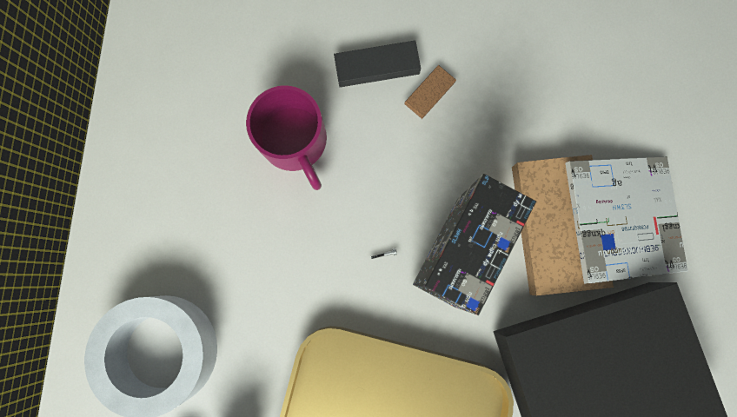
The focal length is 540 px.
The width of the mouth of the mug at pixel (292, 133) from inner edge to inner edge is 2.7 inches.
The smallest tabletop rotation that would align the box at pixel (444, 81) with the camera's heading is 46 degrees.
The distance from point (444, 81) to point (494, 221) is 8.5 inches.
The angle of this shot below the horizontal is 82 degrees.
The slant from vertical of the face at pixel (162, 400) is 90 degrees.
